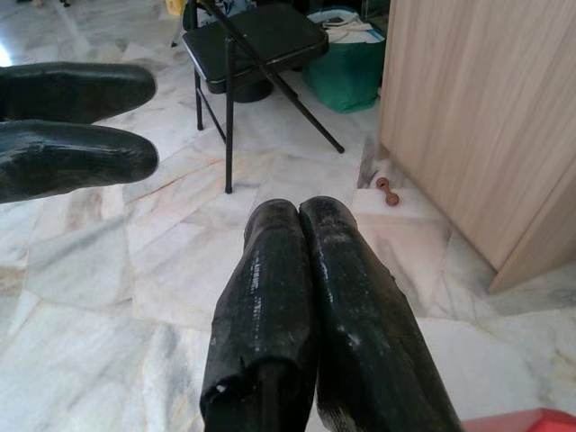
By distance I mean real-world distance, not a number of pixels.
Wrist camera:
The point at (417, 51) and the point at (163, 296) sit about 0.91 m from each other.
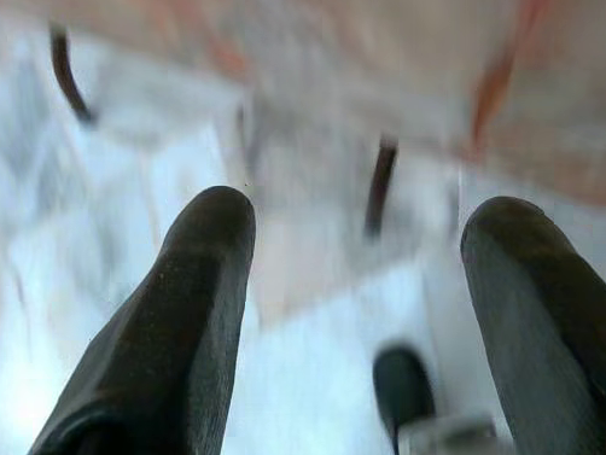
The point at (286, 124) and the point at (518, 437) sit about 0.67 m from each other.
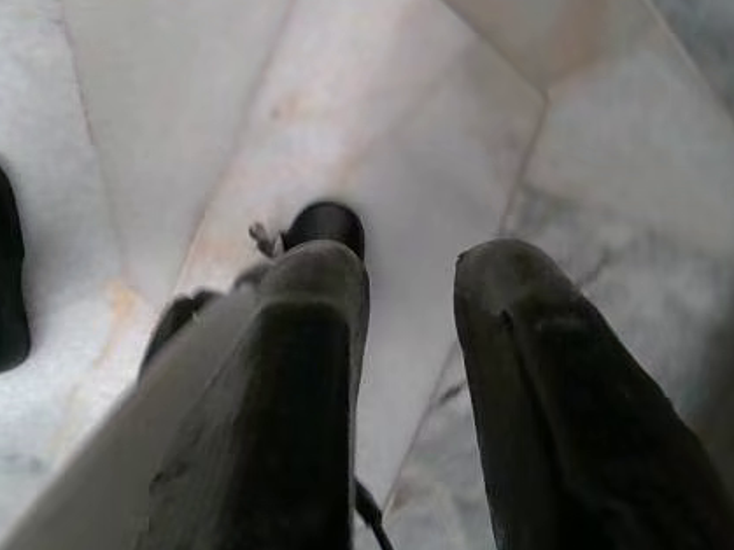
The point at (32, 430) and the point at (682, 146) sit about 0.66 m from each other.
